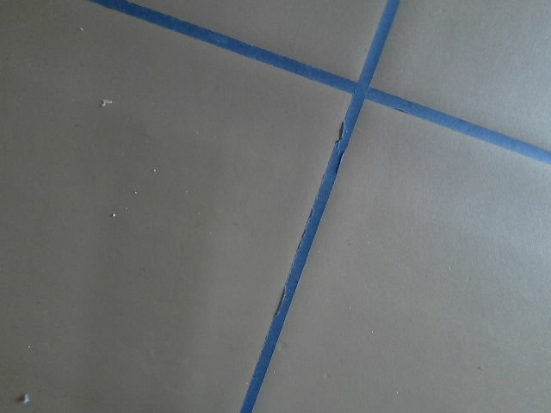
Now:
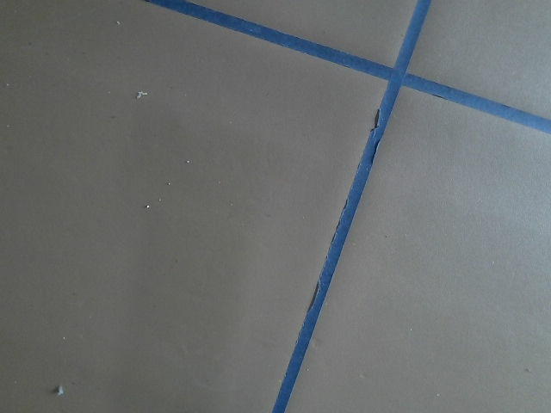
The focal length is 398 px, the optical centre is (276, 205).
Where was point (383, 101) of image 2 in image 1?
[347, 113]
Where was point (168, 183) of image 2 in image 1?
[135, 192]
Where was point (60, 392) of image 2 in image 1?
[26, 400]
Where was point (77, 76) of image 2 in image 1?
[39, 82]
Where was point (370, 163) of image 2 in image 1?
[335, 173]
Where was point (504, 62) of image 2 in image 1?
[461, 78]
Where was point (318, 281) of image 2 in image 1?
[285, 287]
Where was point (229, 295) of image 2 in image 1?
[197, 302]
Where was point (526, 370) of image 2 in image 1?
[478, 368]
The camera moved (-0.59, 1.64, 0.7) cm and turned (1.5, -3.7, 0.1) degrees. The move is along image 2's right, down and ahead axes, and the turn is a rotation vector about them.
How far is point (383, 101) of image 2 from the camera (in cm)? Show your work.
Same point in image 1: (347, 113)
Lens distortion: small
With the camera's turn undone = (347, 113) rotated by (-1.5, 3.7, -0.1) degrees = (373, 123)
Parallax in y = 123 - 101 = 22 px
Pixels from centre = 123 - 205 = -82 px
Depth = (focal length * move down - pixels from centre * move ahead) / parallax = (398 * 1.64 - (-82) * 0.7) / 22 = (652.72 - (-57.4)) / 22 = 710.12 / 22 = 32.3 cm
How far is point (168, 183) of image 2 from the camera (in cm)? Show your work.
Same point in image 1: (135, 192)
Lens distortion: small
With the camera's turn undone = (135, 192) rotated by (-1.5, 3.7, -0.1) degrees = (163, 203)
Parallax in y = 203 - 183 = 20 px
Pixels from centre = 203 - 205 = -2 px
Depth = (focal length * move down - pixels from centre * move ahead) / parallax = (398 * 1.64 - (-2) * 0.7) / 20 = (652.72 - (-1.4)) / 20 = 654.12 / 20 = 32.7 cm
